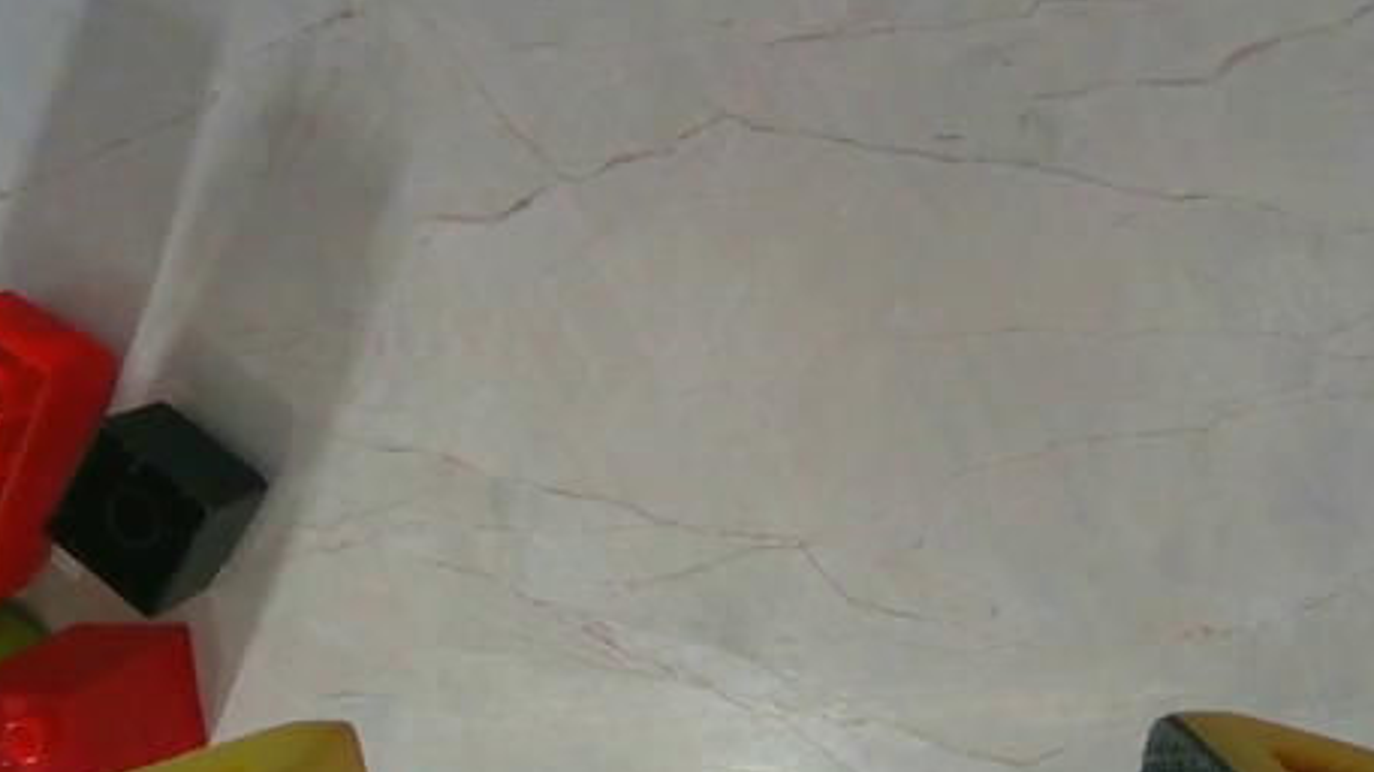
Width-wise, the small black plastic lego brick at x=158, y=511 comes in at 0.036 metres.
